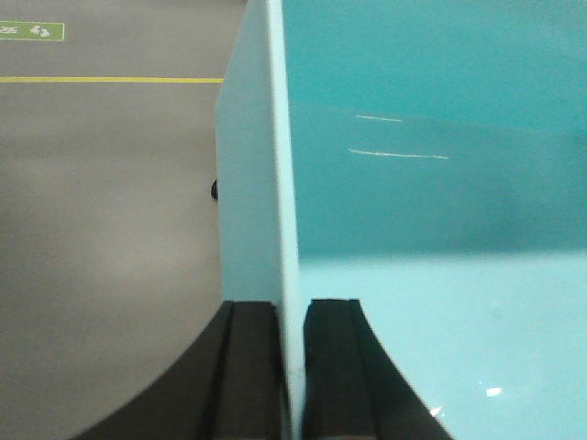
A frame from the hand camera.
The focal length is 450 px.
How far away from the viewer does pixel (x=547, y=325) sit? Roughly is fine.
28 centimeters
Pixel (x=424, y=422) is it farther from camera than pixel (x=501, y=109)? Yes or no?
no
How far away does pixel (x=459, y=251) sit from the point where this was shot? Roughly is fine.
28 centimeters
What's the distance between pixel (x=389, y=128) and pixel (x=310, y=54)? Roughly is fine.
9 centimeters
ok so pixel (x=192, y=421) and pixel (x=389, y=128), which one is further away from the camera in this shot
pixel (x=389, y=128)
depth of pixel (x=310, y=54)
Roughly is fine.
21 centimeters
